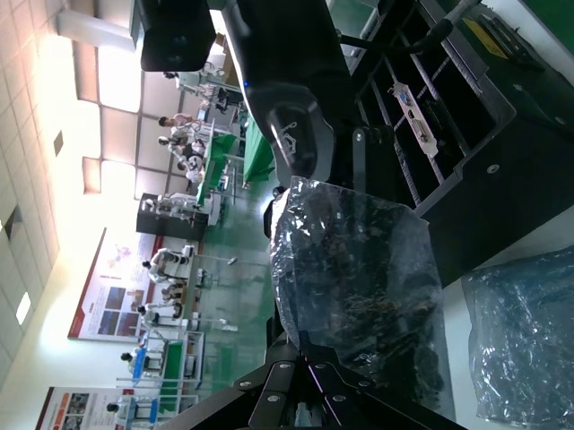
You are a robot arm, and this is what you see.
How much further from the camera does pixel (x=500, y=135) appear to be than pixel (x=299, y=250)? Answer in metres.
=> 0.11m.
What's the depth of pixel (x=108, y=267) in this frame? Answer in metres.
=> 7.73m.
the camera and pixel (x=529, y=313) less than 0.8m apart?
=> Yes.
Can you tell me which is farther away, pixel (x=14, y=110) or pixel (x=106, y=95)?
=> Pixel (x=106, y=95).
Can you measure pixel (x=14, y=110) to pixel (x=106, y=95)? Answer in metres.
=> 1.91m.
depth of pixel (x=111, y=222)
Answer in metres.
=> 8.26m.
